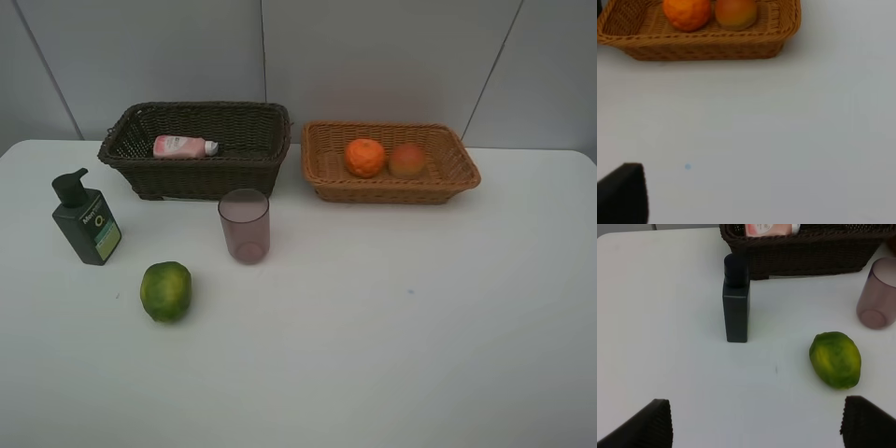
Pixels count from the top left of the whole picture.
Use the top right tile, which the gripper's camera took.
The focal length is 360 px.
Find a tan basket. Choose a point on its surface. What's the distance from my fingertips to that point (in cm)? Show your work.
Where the fingertips would meet: pixel (783, 179), depth: about 12.0 cm
Tan basket: pixel (699, 48), depth: about 53.1 cm
Forward = object depth - fingertip depth = 53.1 - 12.0 = 41.1 cm
Right of the fingertips: about -10.7 cm
Down from the fingertips: about -8.7 cm
Straight-line distance = sqrt(forward^2 + right^2 + down^2) = sqrt(41.1^2 + (-10.7)^2 + (-8.7)^2) = 43.4 cm
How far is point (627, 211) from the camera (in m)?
0.106
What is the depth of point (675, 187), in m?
0.422
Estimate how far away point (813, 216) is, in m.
0.388
